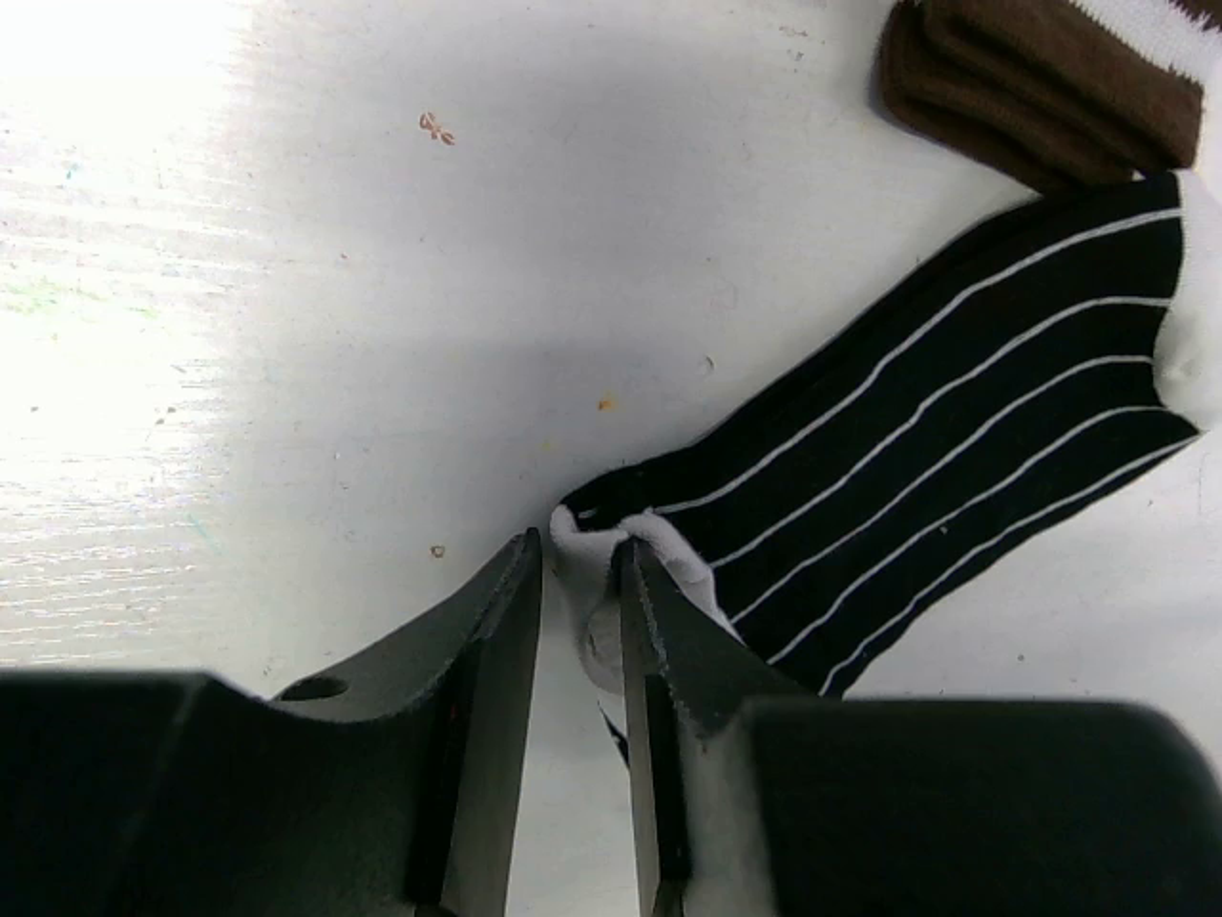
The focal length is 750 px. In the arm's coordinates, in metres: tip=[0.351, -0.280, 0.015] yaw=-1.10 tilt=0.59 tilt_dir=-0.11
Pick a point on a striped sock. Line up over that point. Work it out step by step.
Striped sock: at (934, 459)
Going straight down, the gripper lands at: (578, 552)
Error right in the image ≈ 0.079 m
Error up in the image ≈ 0.012 m
Image right, in the arm's axes = (cos(yaw), sin(yaw)) = (cos(-1.10), sin(-1.10)) = (0.454, -0.891)
Image up, in the arm's axes = (-sin(yaw), cos(yaw)) = (0.891, 0.454)
Move = error right × image right + error up × image up = 0.079 × (0.454, -0.891) + 0.012 × (0.891, 0.454) = (0.047, -0.065) m
Goal = tip + move = (0.351, -0.280) + (0.047, -0.065) = (0.398, -0.345) m
Distance to move = √(0.047² + (-0.065)²) = 0.080 m
Lined up to begin with (within 0.02 m)? 0.080 ≥ 0.02, so no
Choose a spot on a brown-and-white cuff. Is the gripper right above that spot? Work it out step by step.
Brown-and-white cuff: at (1032, 77)
Going straight down, the gripper lands at: (578, 552)
Error right in the image ≈ 0.079 m
Error up in the image ≈ 0.087 m
Image right, in the arm's axes = (cos(yaw), sin(yaw)) = (cos(-1.10), sin(-1.10)) = (0.454, -0.891)
Image up, in the arm's axes = (-sin(yaw), cos(yaw)) = (0.891, 0.454)
Move = error right × image right + error up × image up = 0.079 × (0.454, -0.891) + 0.087 × (0.891, 0.454) = (0.113, -0.031) m
Goal = tip + move = (0.351, -0.280) + (0.113, -0.031) = (0.464, -0.311) m
Distance to move = √(0.113² + (-0.031)²) = 0.117 m
Lined up (within 0.02 m)? 0.117 ≥ 0.02, so no
